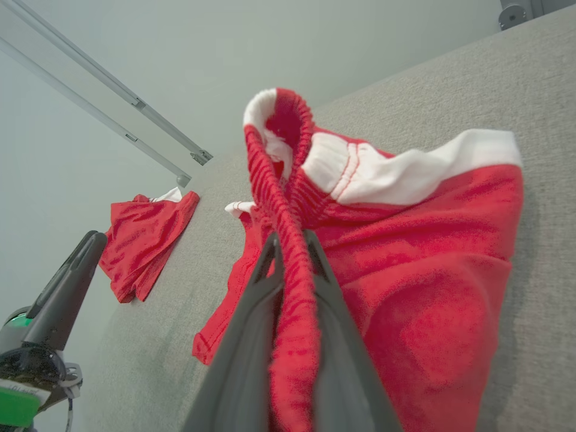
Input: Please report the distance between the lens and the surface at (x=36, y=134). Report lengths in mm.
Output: 788 mm
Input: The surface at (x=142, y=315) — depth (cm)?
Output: 39.8 cm
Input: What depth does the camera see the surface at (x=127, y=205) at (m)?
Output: 0.455 m
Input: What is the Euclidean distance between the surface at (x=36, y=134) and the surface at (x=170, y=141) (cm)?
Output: 39.4 cm
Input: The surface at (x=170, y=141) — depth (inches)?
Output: 42.2 in
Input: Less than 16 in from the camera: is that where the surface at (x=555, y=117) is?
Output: Yes
